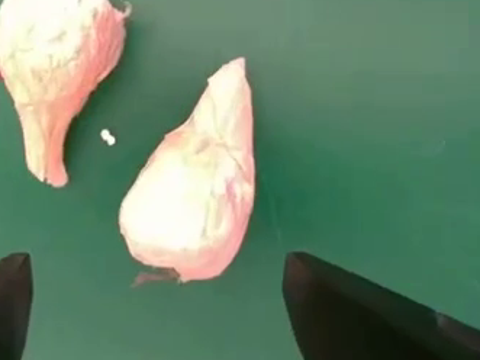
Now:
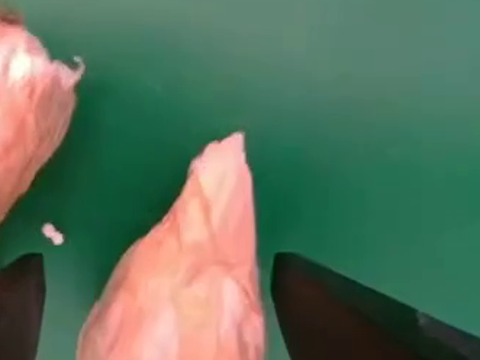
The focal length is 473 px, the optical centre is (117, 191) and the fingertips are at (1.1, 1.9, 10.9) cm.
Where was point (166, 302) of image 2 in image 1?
[179, 163]
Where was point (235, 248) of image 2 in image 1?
[233, 138]
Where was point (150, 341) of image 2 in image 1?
[164, 186]
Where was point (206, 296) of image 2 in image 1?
[208, 161]
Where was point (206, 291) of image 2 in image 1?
[208, 158]
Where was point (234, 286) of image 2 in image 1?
[231, 161]
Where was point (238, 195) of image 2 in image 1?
[238, 101]
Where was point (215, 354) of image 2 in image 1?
[209, 196]
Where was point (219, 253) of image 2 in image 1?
[221, 139]
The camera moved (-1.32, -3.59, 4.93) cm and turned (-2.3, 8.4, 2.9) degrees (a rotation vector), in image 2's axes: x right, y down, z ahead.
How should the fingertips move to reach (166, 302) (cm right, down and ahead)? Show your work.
In image 1: (179, 163)
Lens distortion: small
With the camera's turn undone = (179, 163) rotated by (2.3, -8.4, -2.9) degrees = (107, 143)
Disparity in y = 143 − 302 = -159 px
Pixels from centre = 143 − 191 = -48 px
Depth = (focal length × move down − pixels from centre × move ahead) / disparity = (473 × (-3.59) − (-48) × 4.93) / (-159) = (-1698.07 − (-236.64)) / (-159) = -1461.43 / (-159) = 9.2 cm
Right of the camera = (x − centre x) × depth / focal length = (166 − 117) × 9.2 / 473 = 1.0 cm
Down from the camera = (y − centre y) × depth / focal length = (302 − 191) × 9.2 / 473 = 2.2 cm
From the fingertips = (right, down, depth) − fingertips = (1.0, 2.2, 9.2) − (1.1, 1.9, 10.9) = (-0.1, 0.3, -1.7) cm
Is that point where the fingertips would close? yes
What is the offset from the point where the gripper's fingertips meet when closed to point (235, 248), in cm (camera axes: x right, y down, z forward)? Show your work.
In image 1: (233, 138)
Lens distortion: small
With the camera's turn undone = (233, 138) rotated by (2.3, -8.4, -2.9) degrees = (159, 116)
Disparity in y = 116 − 248 = -132 px
Pixels from centre = 116 − 191 = -75 px
Depth = (focal length × move down − pixels from centre × move ahead) / disparity = (473 × (-3.59) − (-75) × 4.93) / (-132) = (-1698.07 − (-369.75)) / (-132) = -1328.32 / (-132) = 10.1 cm
Right of the camera = (x − centre x) × depth / focal length = (235 − 117) × 10.1 / 473 = 2.5 cm
Down from the camera = (y − centre y) × depth / focal length = (248 − 191) × 10.1 / 473 = 1.2 cm
From the fingertips = (right, down, depth) − fingertips = (2.5, 1.2, 10.1) − (1.1, 1.9, 10.9) = (1.4, -0.7, -0.8) cm
Is that point where the fingertips would close? yes
